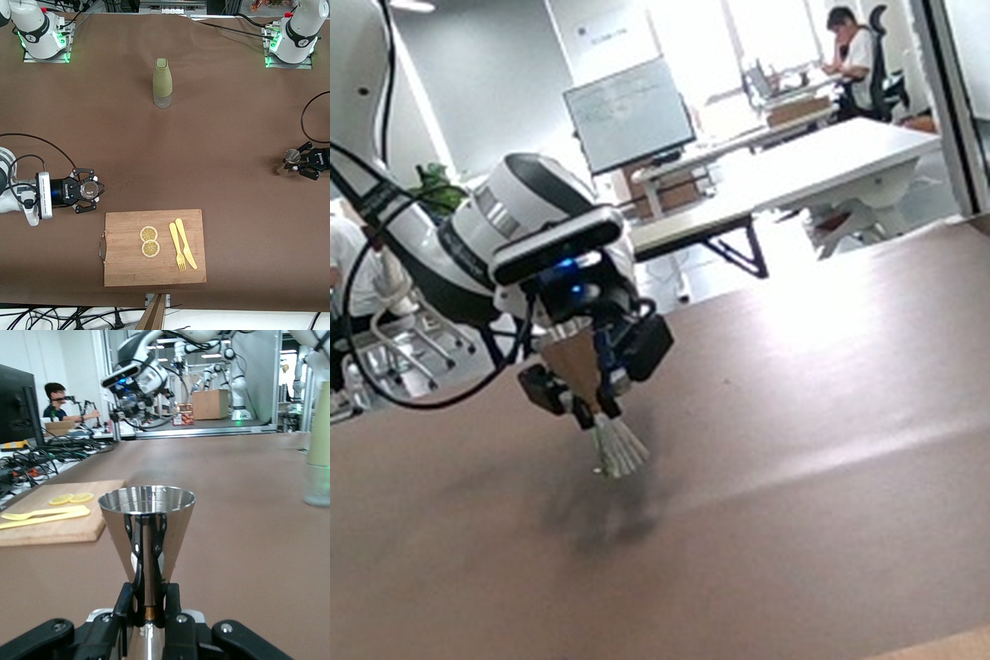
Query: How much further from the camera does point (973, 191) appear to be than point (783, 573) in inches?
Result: about 31.9 in
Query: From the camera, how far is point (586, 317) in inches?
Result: about 30.7 in
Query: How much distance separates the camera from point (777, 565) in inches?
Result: about 24.5 in
